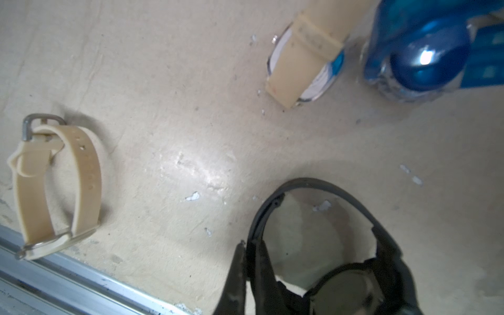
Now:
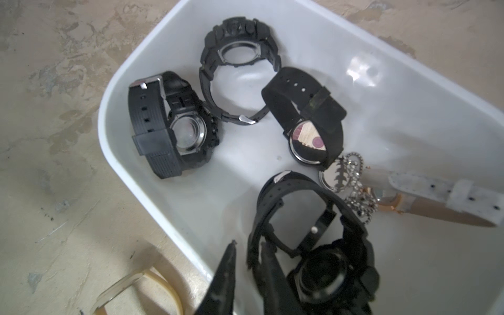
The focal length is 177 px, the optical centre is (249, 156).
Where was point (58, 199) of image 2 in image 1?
out of view
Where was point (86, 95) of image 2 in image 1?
out of view
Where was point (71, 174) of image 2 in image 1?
out of view
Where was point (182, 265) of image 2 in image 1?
out of view
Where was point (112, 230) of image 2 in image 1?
out of view
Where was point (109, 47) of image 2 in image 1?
out of view
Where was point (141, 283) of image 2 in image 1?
out of view
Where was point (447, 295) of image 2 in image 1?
out of view
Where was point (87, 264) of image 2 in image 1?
out of view
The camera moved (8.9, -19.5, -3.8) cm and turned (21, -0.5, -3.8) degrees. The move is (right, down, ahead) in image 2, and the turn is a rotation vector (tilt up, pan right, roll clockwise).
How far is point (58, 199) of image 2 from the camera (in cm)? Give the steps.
Match in image 1: out of view, so can't triangulate
Depth by eye: about 19.2 cm
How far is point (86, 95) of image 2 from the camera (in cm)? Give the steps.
Match in image 1: out of view, so can't triangulate
Depth by eye: about 21.5 cm
